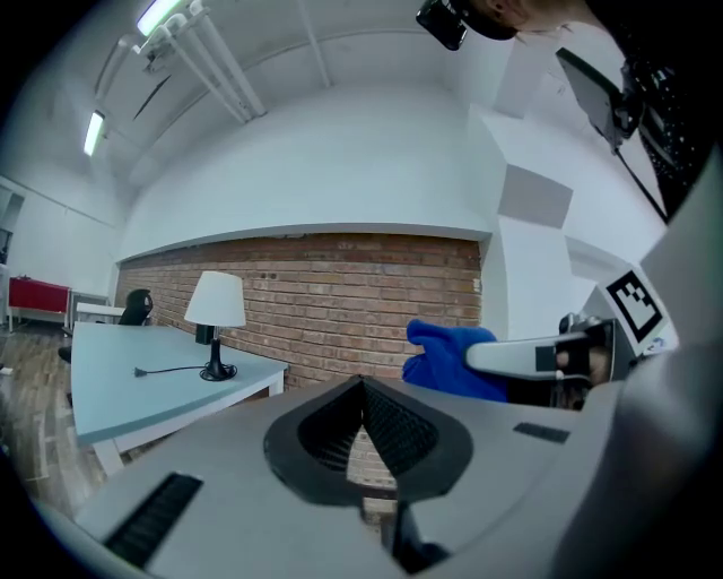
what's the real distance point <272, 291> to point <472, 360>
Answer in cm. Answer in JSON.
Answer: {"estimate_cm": 94}
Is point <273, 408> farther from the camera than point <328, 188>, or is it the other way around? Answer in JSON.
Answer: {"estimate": "point <328, 188>"}
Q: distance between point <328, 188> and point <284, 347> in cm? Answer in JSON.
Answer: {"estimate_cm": 84}
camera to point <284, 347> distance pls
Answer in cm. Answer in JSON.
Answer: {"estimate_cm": 81}
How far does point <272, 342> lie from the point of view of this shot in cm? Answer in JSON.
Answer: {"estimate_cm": 83}
